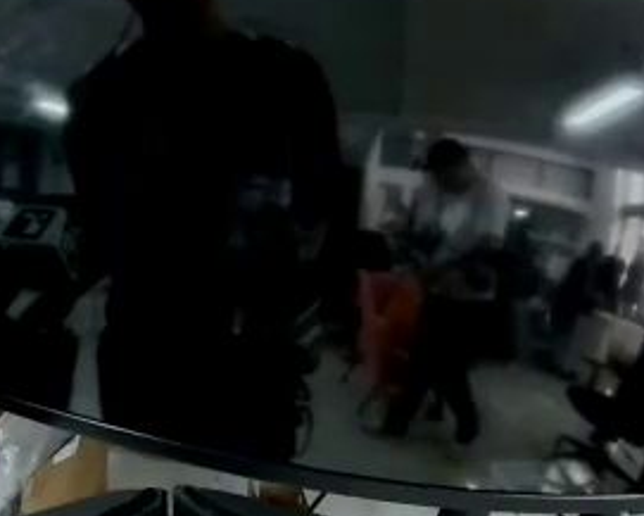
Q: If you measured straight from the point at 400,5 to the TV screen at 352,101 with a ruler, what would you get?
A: The estimated distance from the TV screen at 352,101 to the point at 400,5 is 6.6 centimeters.
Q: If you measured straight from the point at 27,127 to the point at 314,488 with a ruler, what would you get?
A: The estimated distance from the point at 314,488 to the point at 27,127 is 29.3 centimeters.
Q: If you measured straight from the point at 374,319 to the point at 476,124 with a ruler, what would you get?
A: The estimated distance from the point at 476,124 to the point at 374,319 is 11.6 centimeters.
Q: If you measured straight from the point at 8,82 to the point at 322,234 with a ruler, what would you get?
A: The estimated distance from the point at 322,234 to the point at 8,82 is 22.9 centimeters.
